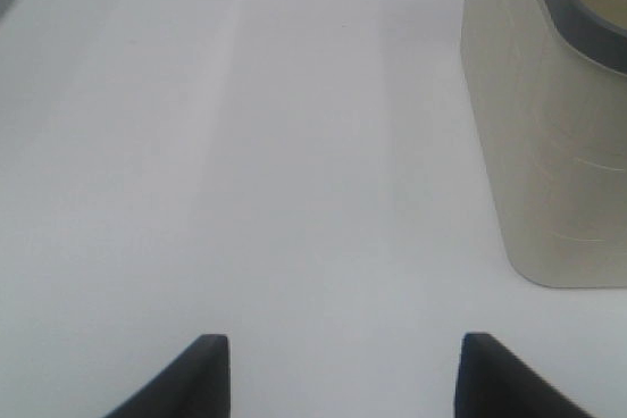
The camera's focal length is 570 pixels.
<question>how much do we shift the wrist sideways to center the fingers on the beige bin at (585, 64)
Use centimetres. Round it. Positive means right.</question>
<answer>12</answer>
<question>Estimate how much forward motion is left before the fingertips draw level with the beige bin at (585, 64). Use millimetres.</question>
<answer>181</answer>
